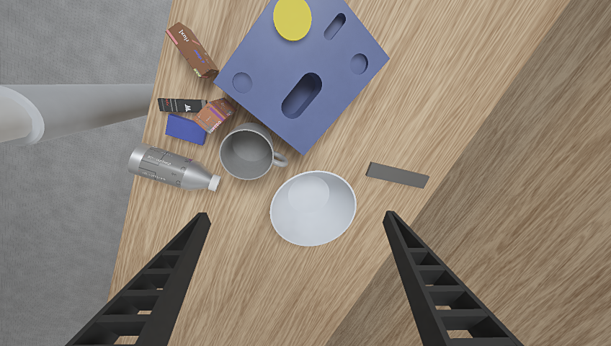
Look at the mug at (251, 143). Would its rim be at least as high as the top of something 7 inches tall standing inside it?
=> No
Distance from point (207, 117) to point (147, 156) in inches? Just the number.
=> 6
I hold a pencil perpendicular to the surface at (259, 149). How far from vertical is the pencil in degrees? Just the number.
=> 0
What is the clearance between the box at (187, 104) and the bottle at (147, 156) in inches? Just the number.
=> 2
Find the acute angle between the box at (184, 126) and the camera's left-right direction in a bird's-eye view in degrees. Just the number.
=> 21
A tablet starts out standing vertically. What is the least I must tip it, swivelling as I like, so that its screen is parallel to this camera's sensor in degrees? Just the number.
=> 66
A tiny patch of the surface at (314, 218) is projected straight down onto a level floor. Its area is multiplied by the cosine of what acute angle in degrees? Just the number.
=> 59
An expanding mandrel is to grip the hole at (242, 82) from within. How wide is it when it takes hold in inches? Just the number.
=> 1
